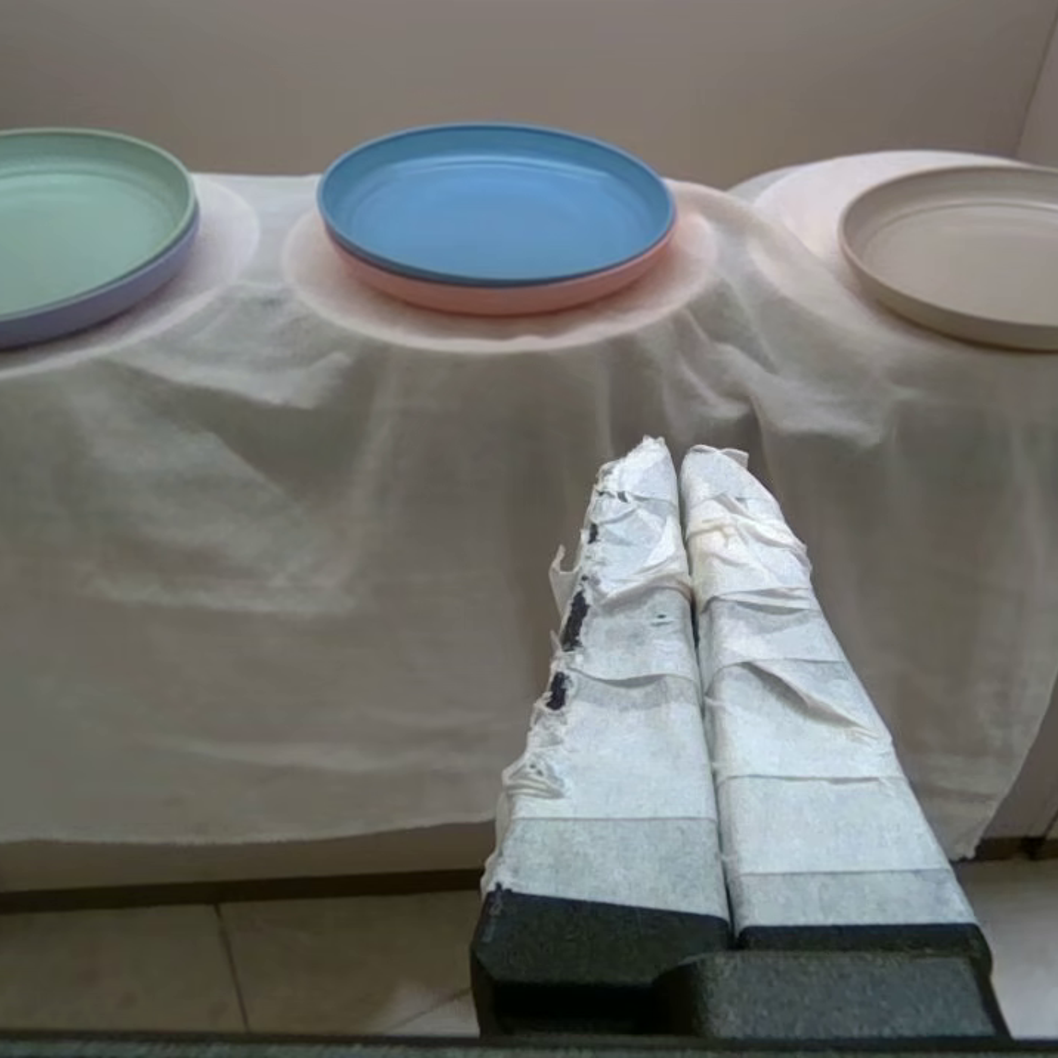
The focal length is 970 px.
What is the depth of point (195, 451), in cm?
45.7
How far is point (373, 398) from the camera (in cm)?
46.6
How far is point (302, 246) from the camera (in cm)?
52.8
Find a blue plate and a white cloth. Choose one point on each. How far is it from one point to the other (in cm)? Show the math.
Blue plate: at (460, 203), depth ≈ 56.7 cm
White cloth: at (132, 553), depth ≈ 45.2 cm
Gap across the image ≈ 24.7 cm
Depth gap = 56.7 - 45.2 = 11.5 cm
Total distance = √(gap across the image² + depth gap²) = √(24.7² + 11.5²) = 27.2 cm
